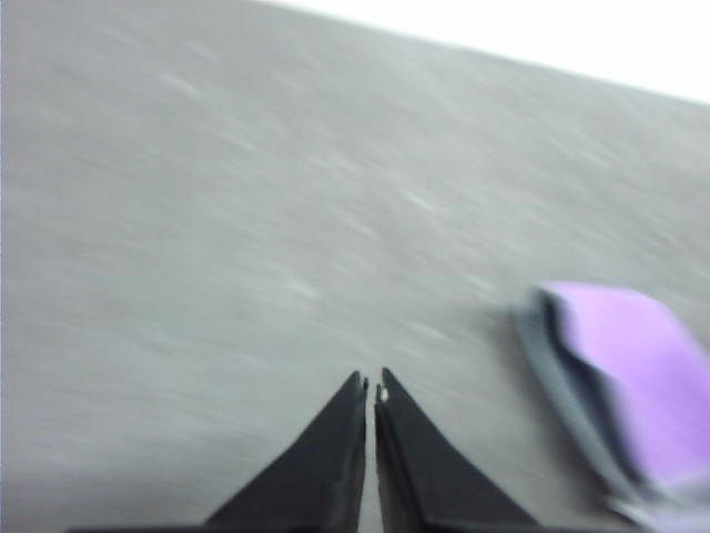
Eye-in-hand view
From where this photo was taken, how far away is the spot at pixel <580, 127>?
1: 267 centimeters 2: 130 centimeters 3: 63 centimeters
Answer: 3
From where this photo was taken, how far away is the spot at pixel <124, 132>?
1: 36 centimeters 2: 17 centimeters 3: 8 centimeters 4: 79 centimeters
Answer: 1
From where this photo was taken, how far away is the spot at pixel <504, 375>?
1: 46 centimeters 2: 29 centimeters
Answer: 2
